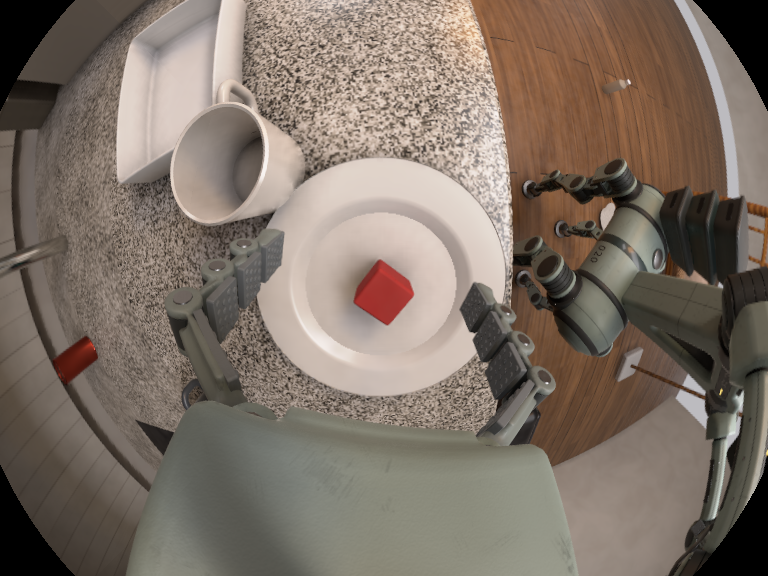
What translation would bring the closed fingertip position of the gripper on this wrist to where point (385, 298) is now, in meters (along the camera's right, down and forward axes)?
(0.005, 0.018, 0.070)

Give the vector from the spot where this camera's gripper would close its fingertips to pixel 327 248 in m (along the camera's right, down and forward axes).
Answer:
(-0.052, -0.029, 0.095)

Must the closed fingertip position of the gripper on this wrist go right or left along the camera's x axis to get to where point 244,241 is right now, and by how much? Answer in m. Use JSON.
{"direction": "left", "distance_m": 0.065}

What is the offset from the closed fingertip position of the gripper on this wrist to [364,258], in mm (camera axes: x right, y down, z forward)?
(-16, -20, 99)

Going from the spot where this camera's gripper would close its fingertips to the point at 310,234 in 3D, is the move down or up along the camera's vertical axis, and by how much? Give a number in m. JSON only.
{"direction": "up", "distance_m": 0.041}

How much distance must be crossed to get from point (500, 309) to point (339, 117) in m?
0.220

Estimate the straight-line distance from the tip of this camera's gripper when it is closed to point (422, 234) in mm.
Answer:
109

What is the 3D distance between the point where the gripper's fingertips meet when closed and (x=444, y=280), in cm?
12.6

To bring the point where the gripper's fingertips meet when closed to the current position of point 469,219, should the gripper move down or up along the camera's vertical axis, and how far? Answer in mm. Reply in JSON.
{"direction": "up", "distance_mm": 55}

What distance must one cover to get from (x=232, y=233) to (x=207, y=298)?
0.675 feet

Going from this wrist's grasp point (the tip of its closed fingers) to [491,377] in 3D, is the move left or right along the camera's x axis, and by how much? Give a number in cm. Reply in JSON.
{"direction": "right", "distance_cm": 5.5}

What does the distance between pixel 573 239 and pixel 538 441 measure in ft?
5.680

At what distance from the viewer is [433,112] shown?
0.673ft

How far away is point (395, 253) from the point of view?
247 millimetres

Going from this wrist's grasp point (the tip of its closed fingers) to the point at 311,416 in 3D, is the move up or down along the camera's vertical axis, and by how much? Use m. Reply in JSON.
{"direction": "down", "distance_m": 0.035}

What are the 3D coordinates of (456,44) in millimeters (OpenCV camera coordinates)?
(77, -260, 175)

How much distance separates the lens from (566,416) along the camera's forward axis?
1569mm

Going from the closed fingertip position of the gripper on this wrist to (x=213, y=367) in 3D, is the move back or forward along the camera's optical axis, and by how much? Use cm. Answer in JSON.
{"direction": "back", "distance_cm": 9.4}

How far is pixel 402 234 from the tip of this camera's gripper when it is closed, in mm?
103

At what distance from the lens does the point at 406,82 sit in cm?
19.4
